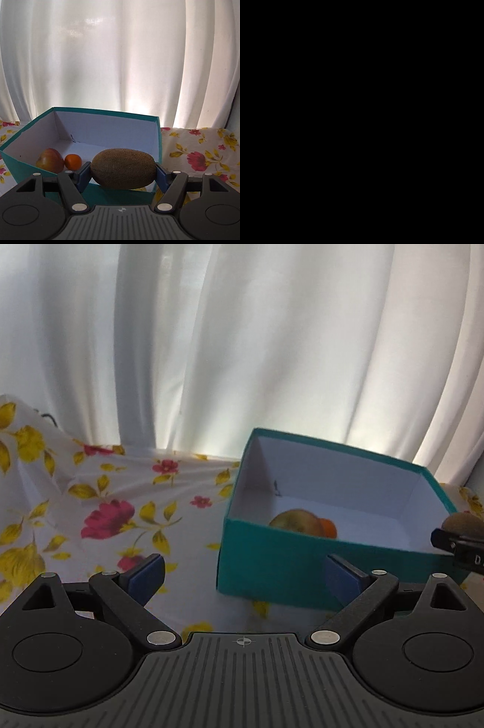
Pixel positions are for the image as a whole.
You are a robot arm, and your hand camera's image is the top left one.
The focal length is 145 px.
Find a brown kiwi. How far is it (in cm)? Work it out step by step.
Pixel: (123, 168)
Opposite edges: (90, 169), (156, 169)
Size in the image = 156 - 90 = 66 px
Actual size ~ 5.6 cm
Depth = focal length * actual size / size in the image = 145 * 5.6 / 66 = 12.3 cm
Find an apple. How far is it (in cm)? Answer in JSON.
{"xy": [50, 160], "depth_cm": 25.8}
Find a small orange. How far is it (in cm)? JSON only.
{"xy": [73, 162], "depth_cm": 29.2}
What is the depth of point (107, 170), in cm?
11.4
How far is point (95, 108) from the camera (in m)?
0.463
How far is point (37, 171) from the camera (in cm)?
17.2
